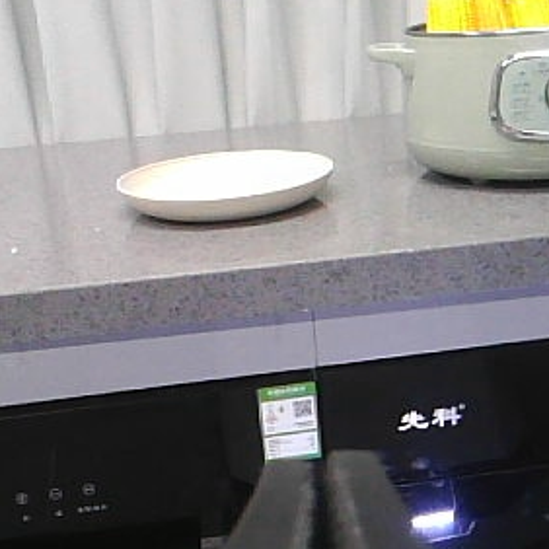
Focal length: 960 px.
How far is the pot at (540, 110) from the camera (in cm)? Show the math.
Actual size: about 12.2 cm
Endpoints: (533, 29), (546, 179)
Size in pixels = sqrt((546 - 533)^2 + (179 - 29)^2) = 151 px
Distance = focal length * actual size / size in pixels = 960 * 12.2 / 151 = 77.6 cm
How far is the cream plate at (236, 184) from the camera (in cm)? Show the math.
Actual size: about 18.7 cm
Endpoints: (121, 192), (326, 179)
Size in pixels = sqrt((326 - 121)^2 + (192 - 179)^2) = 205 px
Distance = focal length * actual size / size in pixels = 960 * 18.7 / 205 = 87.6 cm
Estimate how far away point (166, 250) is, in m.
0.739
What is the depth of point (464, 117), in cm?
81.8
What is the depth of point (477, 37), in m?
0.794
